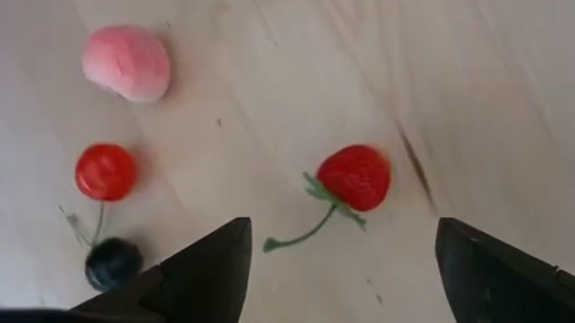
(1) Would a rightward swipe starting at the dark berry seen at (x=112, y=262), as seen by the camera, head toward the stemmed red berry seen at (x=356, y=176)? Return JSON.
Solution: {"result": "yes"}
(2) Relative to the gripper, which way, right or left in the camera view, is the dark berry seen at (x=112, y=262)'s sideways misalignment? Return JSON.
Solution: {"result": "left"}
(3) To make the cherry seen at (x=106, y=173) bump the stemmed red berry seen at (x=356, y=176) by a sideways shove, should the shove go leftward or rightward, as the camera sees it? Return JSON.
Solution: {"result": "rightward"}
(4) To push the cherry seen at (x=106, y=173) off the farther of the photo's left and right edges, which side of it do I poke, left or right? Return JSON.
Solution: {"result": "left"}
